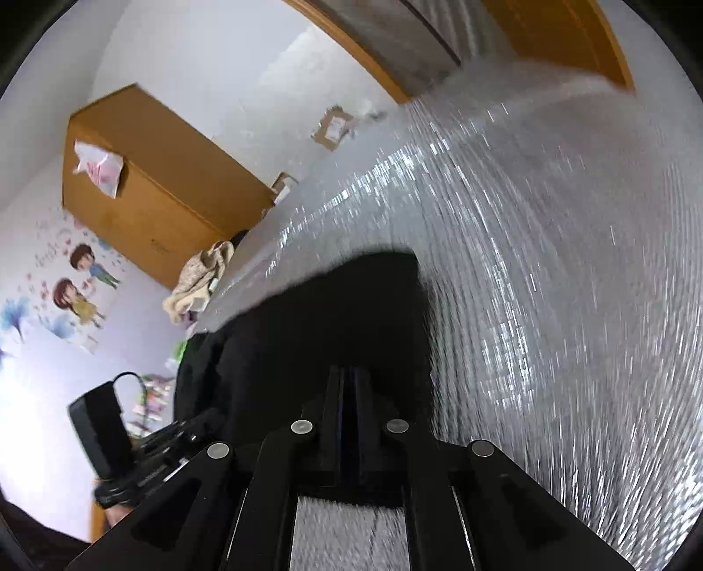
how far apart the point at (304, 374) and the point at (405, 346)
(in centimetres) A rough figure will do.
7 centimetres.
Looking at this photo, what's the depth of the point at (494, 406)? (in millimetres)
94 millimetres.
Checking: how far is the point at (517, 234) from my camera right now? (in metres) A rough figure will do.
0.13 metres.
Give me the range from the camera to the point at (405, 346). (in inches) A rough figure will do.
6 inches.
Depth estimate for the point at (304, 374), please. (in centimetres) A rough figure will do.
18 centimetres.
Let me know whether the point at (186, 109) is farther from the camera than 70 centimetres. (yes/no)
Yes.
